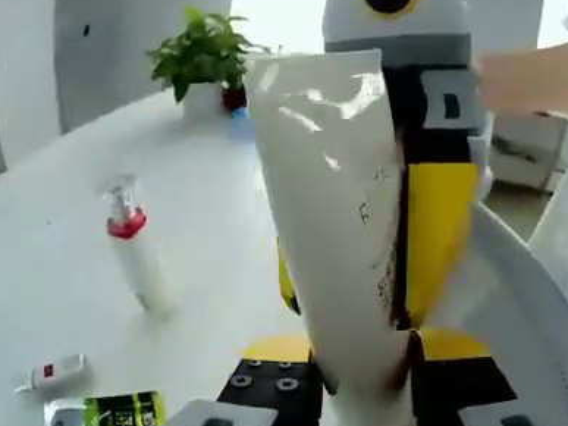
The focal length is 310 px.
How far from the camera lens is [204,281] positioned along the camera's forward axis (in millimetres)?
391

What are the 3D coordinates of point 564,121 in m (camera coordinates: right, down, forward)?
(1.981, -0.668, 1.485)

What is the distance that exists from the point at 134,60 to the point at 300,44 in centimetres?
154.2

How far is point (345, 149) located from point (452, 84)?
0.310 feet

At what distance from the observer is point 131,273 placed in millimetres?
289

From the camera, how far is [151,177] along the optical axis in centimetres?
64.0

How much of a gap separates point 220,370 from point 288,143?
28.5 cm

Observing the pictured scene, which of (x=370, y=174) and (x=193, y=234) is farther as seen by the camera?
(x=193, y=234)

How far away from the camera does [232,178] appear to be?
24.67 inches

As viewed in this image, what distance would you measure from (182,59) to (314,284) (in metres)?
0.98

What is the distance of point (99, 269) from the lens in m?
0.40

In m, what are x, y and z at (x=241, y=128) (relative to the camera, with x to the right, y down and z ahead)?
(-0.129, -0.239, 0.870)

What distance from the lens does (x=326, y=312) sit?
0.08 meters

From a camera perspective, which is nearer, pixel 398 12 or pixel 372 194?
pixel 372 194

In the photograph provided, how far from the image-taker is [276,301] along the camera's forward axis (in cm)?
36.1

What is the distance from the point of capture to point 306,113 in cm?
6.8

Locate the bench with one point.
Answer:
(33, 263)

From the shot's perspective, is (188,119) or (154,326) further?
(188,119)
